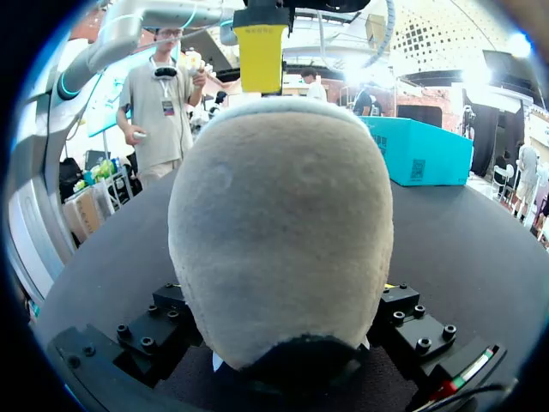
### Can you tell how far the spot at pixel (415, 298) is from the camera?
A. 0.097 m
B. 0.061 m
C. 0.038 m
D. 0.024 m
B

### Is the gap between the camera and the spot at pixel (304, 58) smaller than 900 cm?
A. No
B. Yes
B

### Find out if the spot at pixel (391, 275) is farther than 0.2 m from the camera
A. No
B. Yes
A

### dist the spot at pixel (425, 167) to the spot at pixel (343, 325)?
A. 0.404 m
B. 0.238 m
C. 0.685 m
A

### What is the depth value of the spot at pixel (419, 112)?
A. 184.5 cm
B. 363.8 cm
B

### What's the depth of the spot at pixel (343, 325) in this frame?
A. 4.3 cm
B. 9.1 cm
A

